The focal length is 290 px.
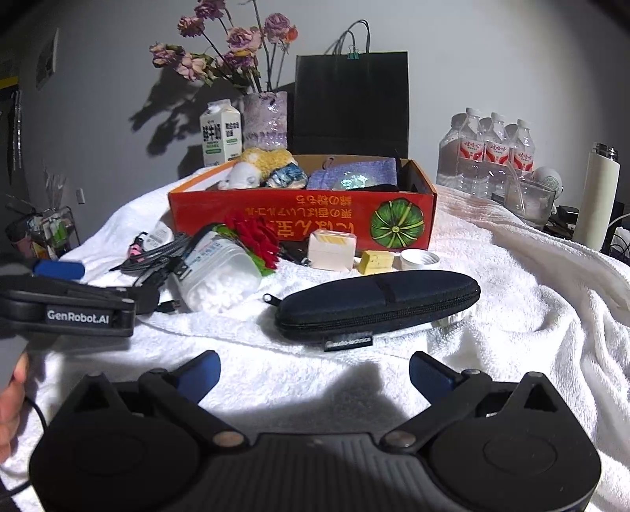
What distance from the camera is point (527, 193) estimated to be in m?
0.33

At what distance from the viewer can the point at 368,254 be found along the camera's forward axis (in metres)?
0.26

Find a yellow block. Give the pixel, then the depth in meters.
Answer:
[376, 262], 0.258 meters

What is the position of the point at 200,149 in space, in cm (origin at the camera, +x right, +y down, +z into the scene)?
(-36.2, -42.1, 79.5)

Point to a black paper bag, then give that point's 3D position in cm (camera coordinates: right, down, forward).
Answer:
[351, 102], at (7.0, -36.7, 51.1)

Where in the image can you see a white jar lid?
[419, 260]

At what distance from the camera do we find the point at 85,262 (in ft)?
1.06

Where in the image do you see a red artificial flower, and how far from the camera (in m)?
[256,236], 0.234 m

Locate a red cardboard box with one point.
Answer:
[279,223]

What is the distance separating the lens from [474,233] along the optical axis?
0.33m

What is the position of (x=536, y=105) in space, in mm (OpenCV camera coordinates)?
(499, -404, 426)

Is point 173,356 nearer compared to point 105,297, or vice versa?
point 105,297

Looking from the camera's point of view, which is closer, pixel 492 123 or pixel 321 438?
pixel 321 438

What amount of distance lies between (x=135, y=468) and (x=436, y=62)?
0.75 m

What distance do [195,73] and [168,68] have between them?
0.41 meters

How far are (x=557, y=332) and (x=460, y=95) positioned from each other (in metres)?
0.58

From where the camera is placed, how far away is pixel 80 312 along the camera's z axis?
12.1 cm

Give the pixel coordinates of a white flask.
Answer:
(597,197)

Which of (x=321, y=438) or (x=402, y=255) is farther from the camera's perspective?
(x=402, y=255)

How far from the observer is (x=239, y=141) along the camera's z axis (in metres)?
0.62

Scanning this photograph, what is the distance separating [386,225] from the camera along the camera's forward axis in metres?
0.29

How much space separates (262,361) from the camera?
0.18m

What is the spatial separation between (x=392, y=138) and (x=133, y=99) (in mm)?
960
